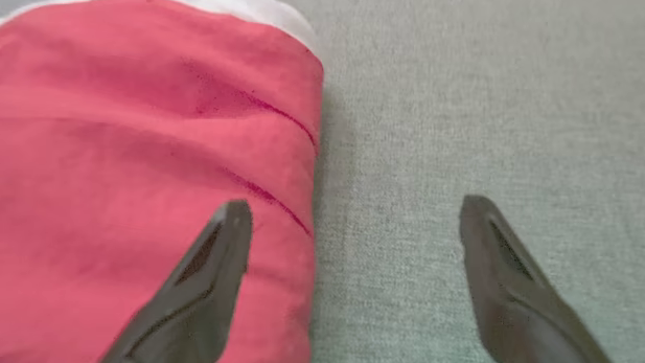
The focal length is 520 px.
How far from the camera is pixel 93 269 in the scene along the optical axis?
14.0cm

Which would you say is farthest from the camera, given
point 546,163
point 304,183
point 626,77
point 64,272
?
point 626,77

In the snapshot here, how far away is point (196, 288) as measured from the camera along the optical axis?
8.5 centimetres

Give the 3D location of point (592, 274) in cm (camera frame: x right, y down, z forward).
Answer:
(8.8, 3.0, 16.4)

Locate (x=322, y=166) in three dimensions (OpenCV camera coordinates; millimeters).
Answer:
(0, -6, 203)

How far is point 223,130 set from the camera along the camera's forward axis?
16.1 cm

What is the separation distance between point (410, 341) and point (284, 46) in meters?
0.106

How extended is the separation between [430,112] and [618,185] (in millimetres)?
78

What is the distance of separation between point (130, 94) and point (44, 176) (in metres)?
0.039

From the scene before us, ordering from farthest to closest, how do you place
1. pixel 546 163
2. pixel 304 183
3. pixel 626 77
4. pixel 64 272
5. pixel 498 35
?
pixel 498 35 → pixel 626 77 → pixel 546 163 → pixel 304 183 → pixel 64 272

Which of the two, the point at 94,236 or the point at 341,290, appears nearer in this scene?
the point at 94,236

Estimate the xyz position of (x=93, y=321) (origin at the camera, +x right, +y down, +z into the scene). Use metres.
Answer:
(-0.056, 0.034, 0.128)

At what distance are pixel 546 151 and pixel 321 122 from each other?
0.091 meters

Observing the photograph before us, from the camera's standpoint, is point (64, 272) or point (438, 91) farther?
point (438, 91)

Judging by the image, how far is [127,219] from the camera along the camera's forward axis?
14.7 centimetres

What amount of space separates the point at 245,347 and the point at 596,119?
0.167 m

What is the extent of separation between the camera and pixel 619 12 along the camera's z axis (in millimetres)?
259

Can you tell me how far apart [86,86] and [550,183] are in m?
0.168

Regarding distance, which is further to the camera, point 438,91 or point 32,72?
point 438,91

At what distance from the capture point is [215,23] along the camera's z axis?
180mm

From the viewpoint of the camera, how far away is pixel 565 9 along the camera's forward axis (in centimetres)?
26.4

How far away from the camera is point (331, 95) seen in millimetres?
230

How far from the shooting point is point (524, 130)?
206 mm
